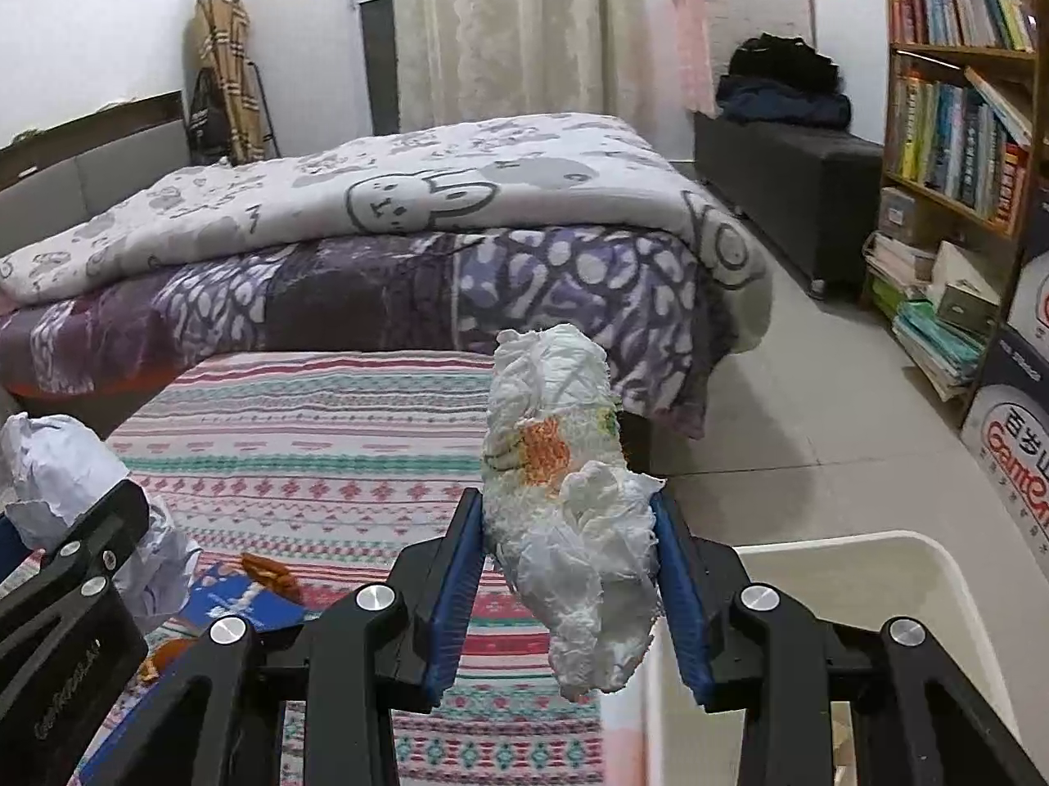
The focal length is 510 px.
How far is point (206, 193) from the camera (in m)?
1.40
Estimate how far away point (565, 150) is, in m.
0.89
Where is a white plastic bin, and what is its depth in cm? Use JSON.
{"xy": [965, 599], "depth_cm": 23.6}
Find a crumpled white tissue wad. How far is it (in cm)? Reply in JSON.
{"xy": [572, 500], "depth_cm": 10.7}
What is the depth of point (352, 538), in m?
0.33
